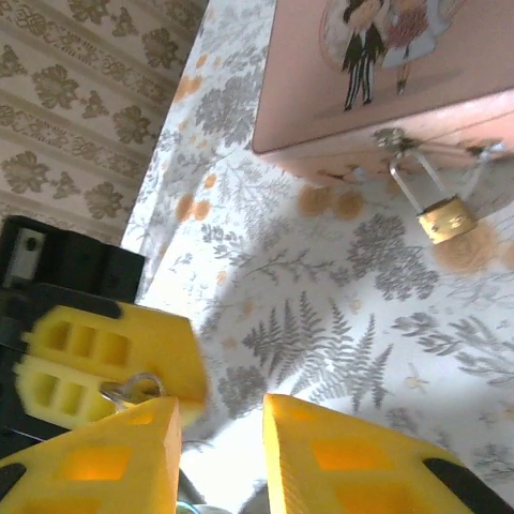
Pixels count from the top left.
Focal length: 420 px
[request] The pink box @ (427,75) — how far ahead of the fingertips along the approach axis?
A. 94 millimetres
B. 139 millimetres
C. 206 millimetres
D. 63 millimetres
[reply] C. 206 millimetres
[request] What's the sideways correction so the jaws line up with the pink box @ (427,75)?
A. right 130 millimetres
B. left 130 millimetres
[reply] A. right 130 millimetres
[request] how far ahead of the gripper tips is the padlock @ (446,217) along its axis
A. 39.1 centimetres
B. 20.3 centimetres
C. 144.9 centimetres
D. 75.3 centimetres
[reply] B. 20.3 centimetres
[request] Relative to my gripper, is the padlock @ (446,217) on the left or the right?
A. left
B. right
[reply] B. right
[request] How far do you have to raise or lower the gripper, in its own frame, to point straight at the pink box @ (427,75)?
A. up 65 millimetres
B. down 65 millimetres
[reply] A. up 65 millimetres
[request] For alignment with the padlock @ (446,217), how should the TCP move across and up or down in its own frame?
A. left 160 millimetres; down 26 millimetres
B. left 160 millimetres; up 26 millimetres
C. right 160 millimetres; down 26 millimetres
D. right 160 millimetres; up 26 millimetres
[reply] C. right 160 millimetres; down 26 millimetres
